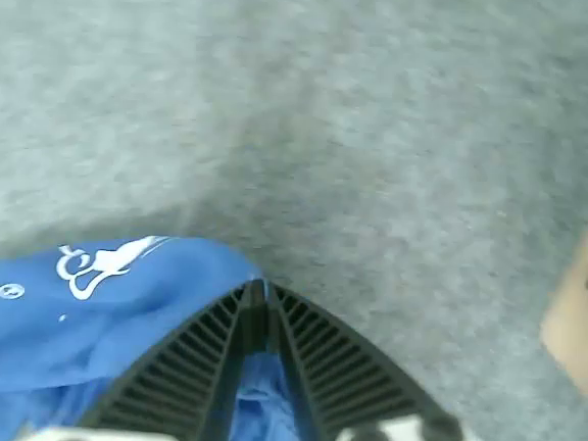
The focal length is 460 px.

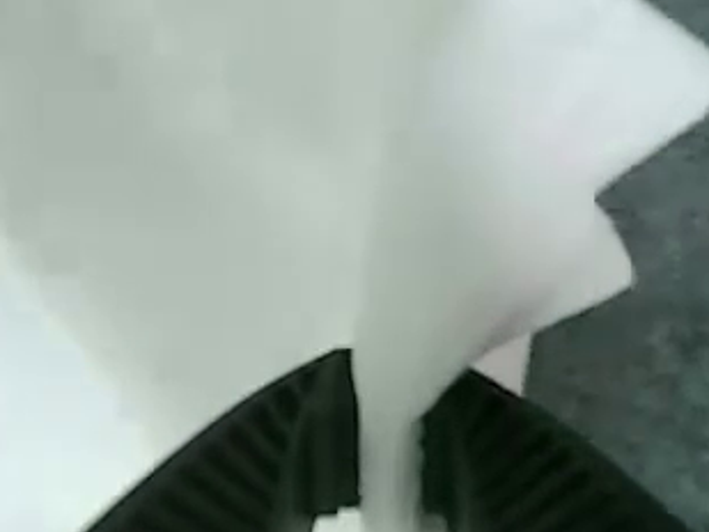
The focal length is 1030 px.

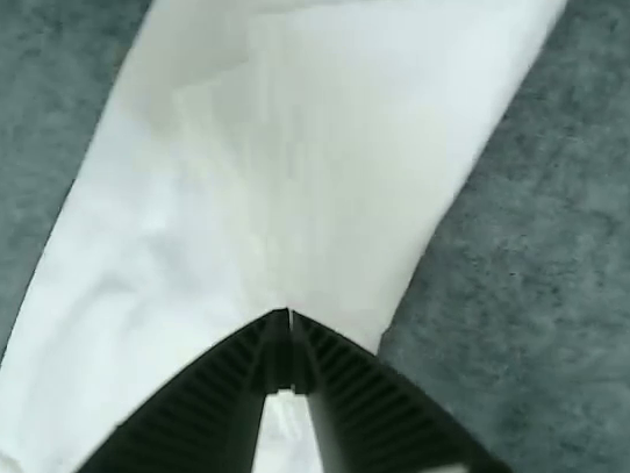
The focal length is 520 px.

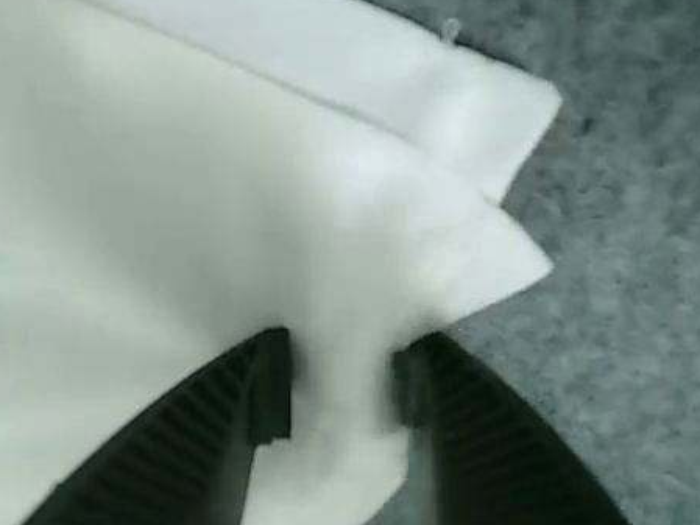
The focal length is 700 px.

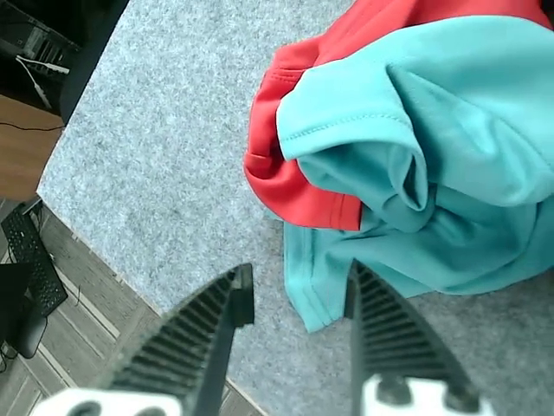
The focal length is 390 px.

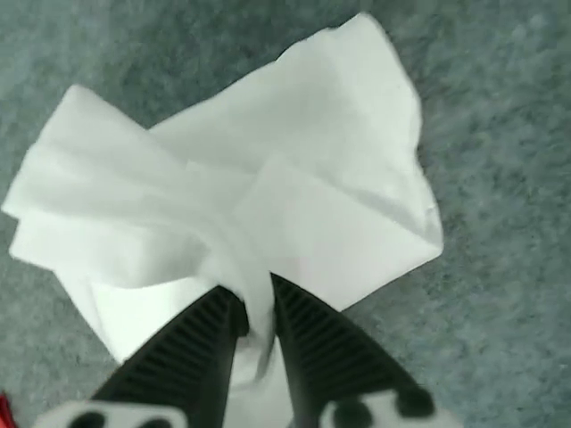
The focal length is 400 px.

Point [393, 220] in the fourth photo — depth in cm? Depth: 11 cm.
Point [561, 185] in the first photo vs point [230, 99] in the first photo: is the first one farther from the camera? No.
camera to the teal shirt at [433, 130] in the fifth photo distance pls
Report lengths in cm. 16 cm.
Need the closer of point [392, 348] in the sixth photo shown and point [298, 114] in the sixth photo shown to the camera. Point [298, 114] in the sixth photo shown is closest.
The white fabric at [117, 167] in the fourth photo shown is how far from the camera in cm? It's roughly 11 cm from the lens.
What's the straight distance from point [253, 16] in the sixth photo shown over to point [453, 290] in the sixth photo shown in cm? Around 17 cm, point to point.
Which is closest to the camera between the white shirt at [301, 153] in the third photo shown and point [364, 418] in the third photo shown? It's point [364, 418] in the third photo shown.
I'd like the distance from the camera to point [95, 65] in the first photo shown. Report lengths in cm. Estimated at 32 cm.
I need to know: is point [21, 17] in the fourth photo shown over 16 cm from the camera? No.
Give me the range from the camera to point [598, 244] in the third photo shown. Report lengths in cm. Around 19 cm.
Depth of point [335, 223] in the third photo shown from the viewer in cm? Maybe 20 cm.
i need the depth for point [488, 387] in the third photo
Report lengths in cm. The camera is 21 cm from point [488, 387] in the third photo.
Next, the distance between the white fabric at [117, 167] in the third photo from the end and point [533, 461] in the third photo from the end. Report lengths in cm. Somewhere around 7 cm.
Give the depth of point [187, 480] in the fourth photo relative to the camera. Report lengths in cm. I'd estimate 9 cm.
